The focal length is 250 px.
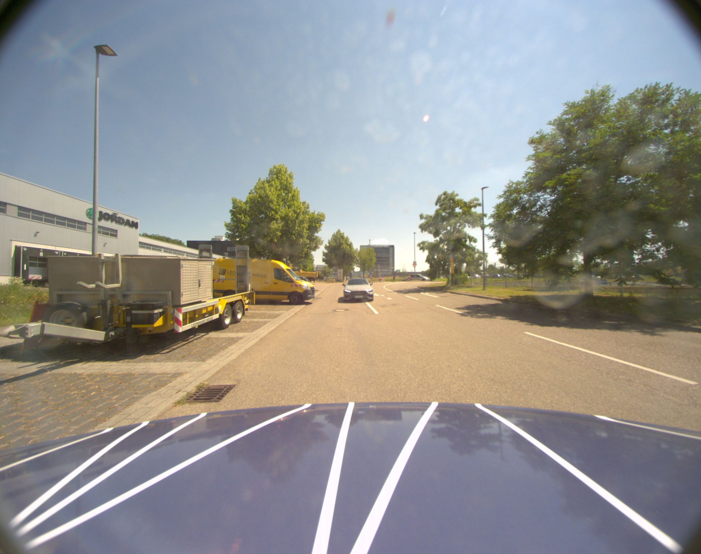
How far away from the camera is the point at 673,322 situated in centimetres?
650

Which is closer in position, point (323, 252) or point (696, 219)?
point (696, 219)

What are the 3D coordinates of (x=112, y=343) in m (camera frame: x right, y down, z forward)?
(-4.79, 1.27, 4.92)

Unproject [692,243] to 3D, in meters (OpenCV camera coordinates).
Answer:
(9.61, -1.03, 6.95)

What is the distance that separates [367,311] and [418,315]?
2.57 metres

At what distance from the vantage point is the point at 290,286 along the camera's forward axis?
1403 centimetres

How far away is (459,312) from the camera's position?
34.3 ft

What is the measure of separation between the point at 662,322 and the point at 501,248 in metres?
5.88

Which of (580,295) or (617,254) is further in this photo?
(580,295)

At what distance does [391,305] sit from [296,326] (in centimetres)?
619

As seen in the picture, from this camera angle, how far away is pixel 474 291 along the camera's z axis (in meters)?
17.4

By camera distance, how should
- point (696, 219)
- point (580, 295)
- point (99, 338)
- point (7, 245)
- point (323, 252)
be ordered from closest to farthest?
point (99, 338) < point (696, 219) < point (580, 295) < point (7, 245) < point (323, 252)

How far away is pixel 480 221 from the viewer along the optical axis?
74.7ft

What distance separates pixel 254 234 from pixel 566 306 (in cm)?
1572

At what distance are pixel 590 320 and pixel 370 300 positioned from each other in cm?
1024

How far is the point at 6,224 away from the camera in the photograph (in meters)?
24.0

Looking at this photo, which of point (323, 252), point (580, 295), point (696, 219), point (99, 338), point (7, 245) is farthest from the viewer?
point (323, 252)

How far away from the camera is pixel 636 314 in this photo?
303 inches

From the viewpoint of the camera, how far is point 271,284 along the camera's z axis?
1399cm

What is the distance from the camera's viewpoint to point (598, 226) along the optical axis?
784cm

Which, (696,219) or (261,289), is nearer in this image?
(696,219)

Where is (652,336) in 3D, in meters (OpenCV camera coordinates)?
(7.13, 1.35, 5.84)

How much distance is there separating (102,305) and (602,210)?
13217mm
